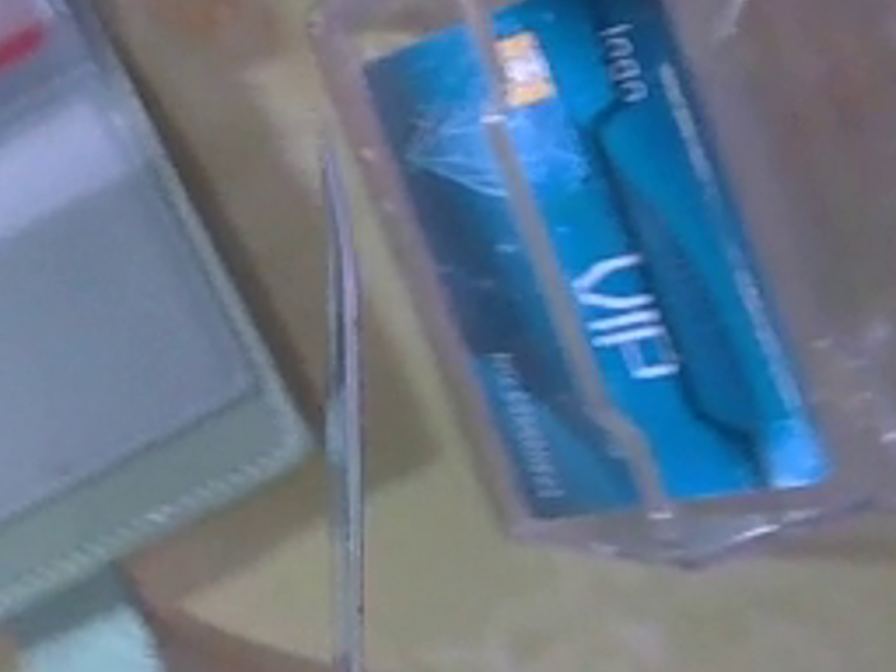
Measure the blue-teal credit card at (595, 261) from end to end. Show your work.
Physical size ≈ 8.5 cm
Opposite edges: (502, 7), (682, 500)
Apparent size = √((682 - 502)² + (500 - 7)²) = 525 px
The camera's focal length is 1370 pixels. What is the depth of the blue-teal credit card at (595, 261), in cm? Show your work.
Distance = focal length × physical size / apparent size = 1370 × 8.5 / 525 = 22.2 cm
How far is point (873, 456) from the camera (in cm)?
25.5
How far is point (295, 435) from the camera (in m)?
0.237
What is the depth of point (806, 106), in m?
0.252
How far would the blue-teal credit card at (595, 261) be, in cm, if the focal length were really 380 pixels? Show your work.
Distance = focal length × physical size / apparent size = 380 × 8.5 / 525 = 6.2 cm
